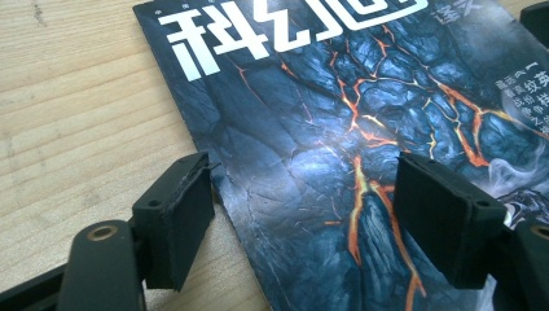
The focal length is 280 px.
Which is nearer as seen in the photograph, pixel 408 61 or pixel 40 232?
pixel 40 232

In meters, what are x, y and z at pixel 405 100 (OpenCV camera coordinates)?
(0.061, -0.026, 0.131)

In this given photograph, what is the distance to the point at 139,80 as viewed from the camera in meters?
0.126

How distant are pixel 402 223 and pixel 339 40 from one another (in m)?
0.092

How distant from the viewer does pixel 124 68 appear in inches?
5.02

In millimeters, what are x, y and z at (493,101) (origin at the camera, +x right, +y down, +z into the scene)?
(109, -27, 139)

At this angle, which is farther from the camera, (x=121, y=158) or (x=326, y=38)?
(x=326, y=38)

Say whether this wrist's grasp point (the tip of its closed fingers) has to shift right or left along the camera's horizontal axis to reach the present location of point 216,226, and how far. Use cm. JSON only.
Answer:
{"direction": "left", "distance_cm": 3.1}

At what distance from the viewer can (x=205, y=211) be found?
86 mm

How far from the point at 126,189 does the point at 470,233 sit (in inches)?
4.30

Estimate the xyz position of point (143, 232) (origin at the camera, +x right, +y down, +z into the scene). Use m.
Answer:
(-0.029, 0.017, 0.061)

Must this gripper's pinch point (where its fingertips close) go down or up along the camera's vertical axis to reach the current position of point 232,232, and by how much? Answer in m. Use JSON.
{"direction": "down", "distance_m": 0.021}

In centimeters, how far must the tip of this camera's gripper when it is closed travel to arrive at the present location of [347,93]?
4.5

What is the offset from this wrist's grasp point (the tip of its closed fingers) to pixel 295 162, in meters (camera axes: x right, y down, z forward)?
(-0.001, -0.005, -0.003)

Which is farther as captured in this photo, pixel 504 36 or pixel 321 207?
pixel 504 36

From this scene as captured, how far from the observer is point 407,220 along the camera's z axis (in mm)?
97

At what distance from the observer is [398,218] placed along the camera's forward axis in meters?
0.105

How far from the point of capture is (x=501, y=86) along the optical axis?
144 millimetres

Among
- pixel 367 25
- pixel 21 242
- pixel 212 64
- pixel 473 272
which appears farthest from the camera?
pixel 367 25

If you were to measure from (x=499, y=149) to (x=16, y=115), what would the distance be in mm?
205

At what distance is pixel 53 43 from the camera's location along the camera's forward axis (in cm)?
12.7

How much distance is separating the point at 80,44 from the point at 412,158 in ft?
0.488

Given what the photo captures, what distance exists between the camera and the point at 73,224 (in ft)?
0.319

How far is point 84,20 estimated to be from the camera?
0.446 feet

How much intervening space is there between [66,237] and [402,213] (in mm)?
117

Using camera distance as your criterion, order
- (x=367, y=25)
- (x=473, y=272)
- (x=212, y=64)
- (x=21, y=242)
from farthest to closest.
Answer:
(x=367, y=25) > (x=212, y=64) > (x=21, y=242) > (x=473, y=272)

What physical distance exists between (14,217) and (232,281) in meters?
0.078
